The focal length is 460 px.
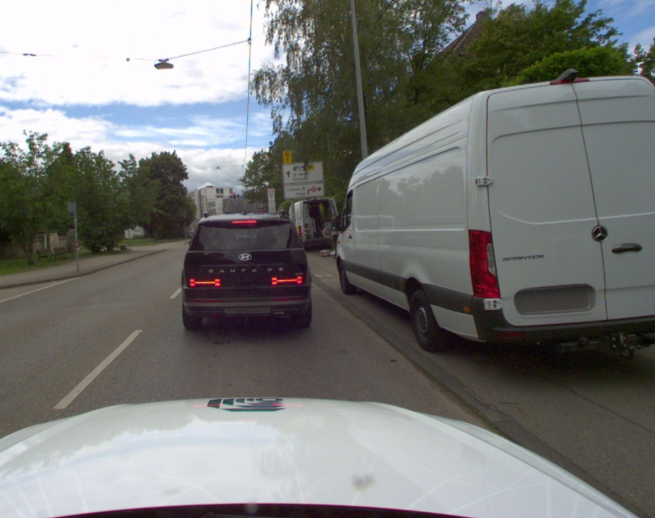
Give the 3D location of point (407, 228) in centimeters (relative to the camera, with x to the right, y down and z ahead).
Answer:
(90, -38, 584)

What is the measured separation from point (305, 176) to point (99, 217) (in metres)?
16.2

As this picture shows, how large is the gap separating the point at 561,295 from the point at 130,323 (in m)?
5.74

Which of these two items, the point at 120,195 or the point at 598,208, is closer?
the point at 598,208

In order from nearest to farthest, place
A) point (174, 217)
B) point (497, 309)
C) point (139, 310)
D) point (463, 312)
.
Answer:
point (497, 309), point (463, 312), point (139, 310), point (174, 217)

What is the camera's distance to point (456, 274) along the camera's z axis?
468 centimetres

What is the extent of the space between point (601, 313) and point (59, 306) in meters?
9.23

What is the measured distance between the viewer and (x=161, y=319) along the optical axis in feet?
24.1

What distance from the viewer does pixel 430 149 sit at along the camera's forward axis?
515 centimetres

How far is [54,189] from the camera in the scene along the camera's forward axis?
20.6 m

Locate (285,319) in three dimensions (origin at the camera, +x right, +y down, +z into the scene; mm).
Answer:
(-593, 770, 6199)

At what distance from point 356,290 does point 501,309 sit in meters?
5.87

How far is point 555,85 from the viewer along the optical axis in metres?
4.38

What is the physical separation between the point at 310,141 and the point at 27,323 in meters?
16.9

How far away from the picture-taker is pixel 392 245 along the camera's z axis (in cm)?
641

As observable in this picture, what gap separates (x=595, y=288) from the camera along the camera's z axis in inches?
174

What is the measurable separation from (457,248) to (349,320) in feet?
10.3

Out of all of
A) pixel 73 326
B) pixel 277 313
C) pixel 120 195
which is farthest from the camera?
pixel 120 195

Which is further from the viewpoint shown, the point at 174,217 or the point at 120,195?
the point at 174,217

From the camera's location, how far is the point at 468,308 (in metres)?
4.52

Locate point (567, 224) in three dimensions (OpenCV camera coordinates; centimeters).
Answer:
(194, -31, 433)

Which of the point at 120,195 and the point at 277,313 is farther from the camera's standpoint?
the point at 120,195

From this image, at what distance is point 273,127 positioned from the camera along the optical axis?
23191 mm
